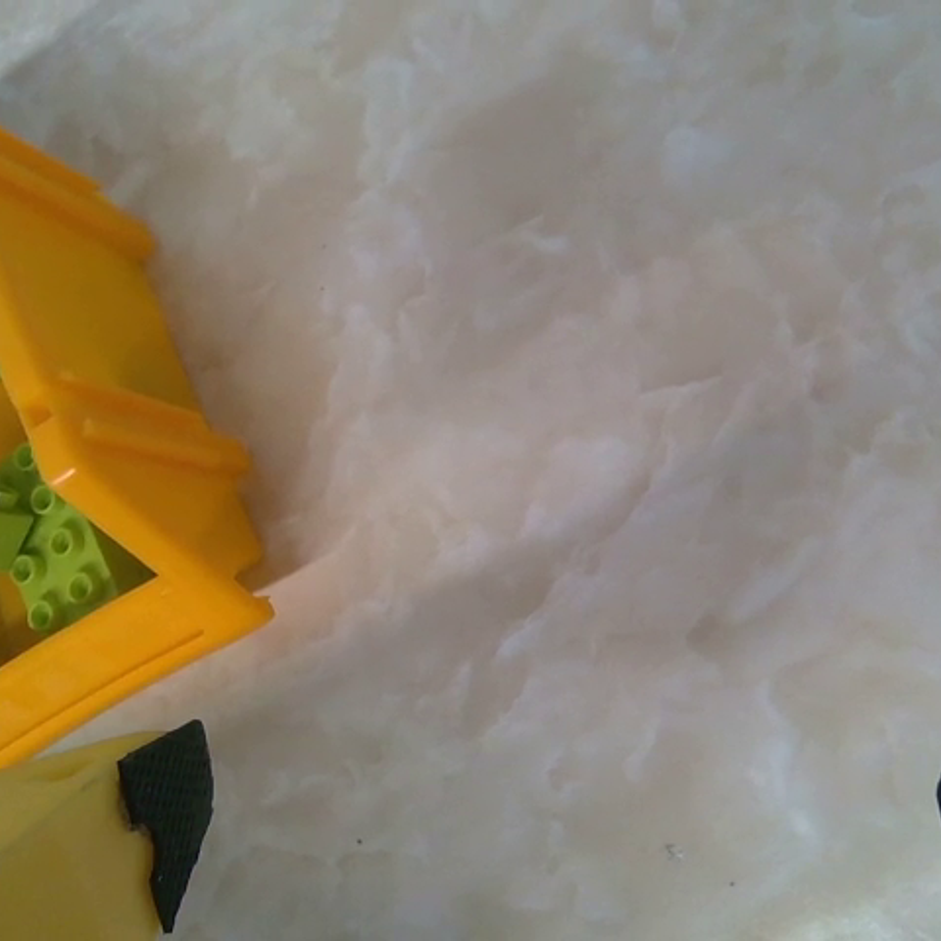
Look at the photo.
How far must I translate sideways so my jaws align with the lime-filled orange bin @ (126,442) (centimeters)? 10.9 centimeters left
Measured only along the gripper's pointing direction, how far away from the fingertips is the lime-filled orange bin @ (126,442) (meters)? About 0.106 meters
